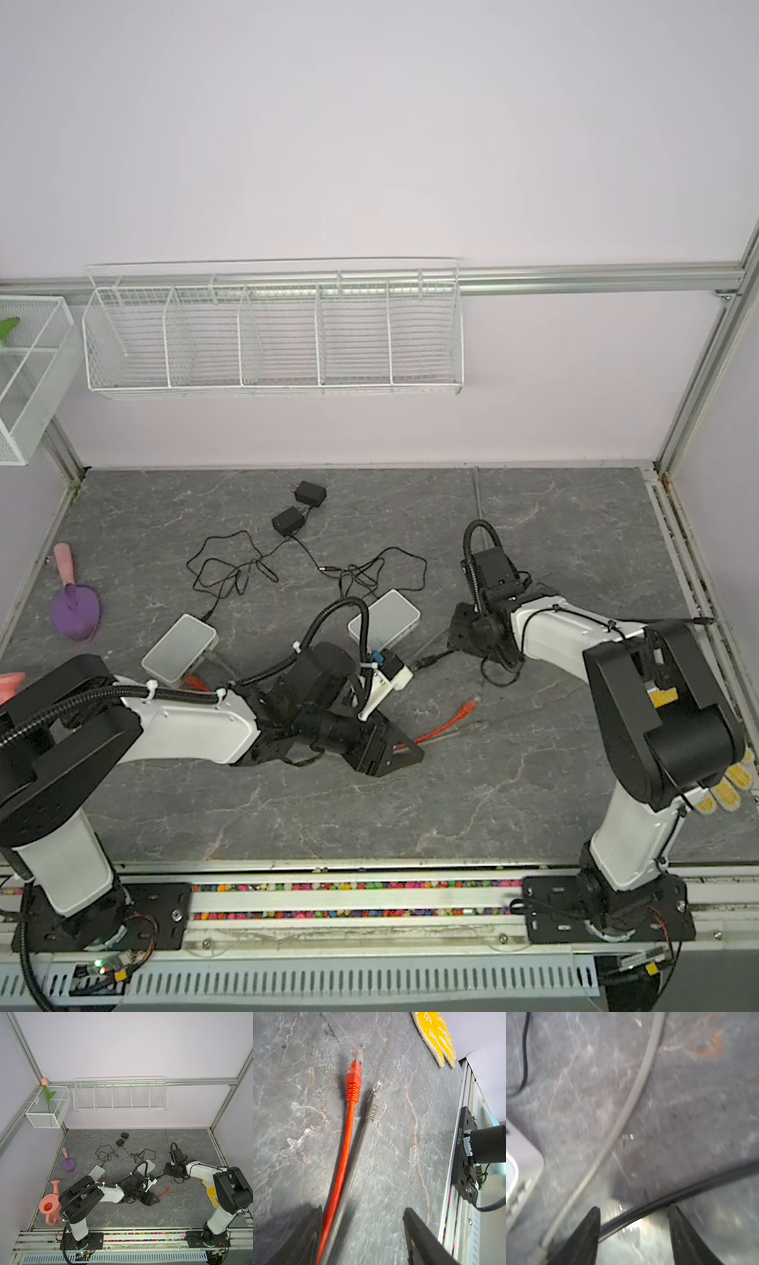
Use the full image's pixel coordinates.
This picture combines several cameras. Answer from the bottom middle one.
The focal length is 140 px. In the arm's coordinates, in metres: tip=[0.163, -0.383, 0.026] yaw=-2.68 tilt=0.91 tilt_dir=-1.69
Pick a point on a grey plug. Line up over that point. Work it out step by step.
Grey plug: pixel (374, 1104)
Where the gripper would land: (343, 1213)
Error right in the picture ≈ 0.030 m
Error up in the picture ≈ 0.092 m
Picture right, in the arm's axes = (cos(yaw), sin(yaw)) = (cos(-2.68), sin(-2.68)) = (-0.895, -0.445)
Picture up, in the arm's axes = (-sin(yaw), cos(yaw)) = (0.445, -0.895)
Move = error right × picture right + error up × picture up = 0.030 × (-0.895, -0.445) + 0.092 × (0.445, -0.895) = (0.014, -0.096) m
Goal = tip + move = (0.163, -0.383) + (0.014, -0.096) = (0.177, -0.479) m
Length of the move = √(0.014² + (-0.096)²) = 0.097 m
Lined up before the move (within 0.02 m)? 0.097 ≥ 0.02, so no
